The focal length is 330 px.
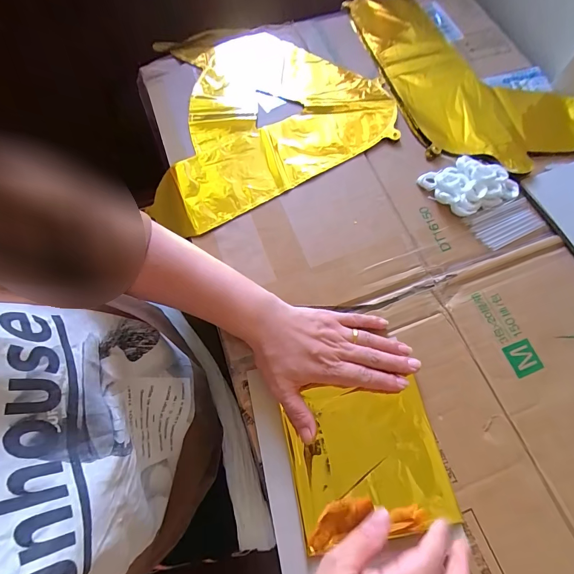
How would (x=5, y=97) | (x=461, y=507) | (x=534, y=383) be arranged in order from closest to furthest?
(x=461, y=507)
(x=534, y=383)
(x=5, y=97)

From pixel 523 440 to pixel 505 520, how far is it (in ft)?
0.24

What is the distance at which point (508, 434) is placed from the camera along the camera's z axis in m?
0.32

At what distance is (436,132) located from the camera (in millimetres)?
454

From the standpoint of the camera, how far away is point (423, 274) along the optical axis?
0.38 meters

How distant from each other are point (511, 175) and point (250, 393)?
1.397 ft

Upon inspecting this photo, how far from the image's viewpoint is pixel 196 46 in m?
0.53

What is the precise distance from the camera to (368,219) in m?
0.41

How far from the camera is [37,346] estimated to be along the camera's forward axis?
210mm

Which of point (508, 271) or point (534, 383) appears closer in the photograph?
point (534, 383)

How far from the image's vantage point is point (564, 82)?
47.7 centimetres

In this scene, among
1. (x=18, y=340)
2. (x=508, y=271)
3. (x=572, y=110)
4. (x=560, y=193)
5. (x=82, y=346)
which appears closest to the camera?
(x=18, y=340)

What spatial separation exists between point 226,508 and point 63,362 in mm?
388

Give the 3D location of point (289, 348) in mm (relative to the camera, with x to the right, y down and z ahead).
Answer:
(2, 58, 308)

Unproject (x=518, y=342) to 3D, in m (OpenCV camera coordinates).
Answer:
(0.252, 0.060, 0.354)

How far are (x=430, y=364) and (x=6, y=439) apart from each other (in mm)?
350

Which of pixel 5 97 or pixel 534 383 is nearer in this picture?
pixel 534 383

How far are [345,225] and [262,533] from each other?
0.47m

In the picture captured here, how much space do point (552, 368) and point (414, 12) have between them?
62.7 cm

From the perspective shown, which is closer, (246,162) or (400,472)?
(400,472)

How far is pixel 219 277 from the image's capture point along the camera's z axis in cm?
30.3

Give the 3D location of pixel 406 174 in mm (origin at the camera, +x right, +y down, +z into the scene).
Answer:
(159, -150, 433)

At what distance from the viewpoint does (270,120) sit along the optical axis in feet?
1.55
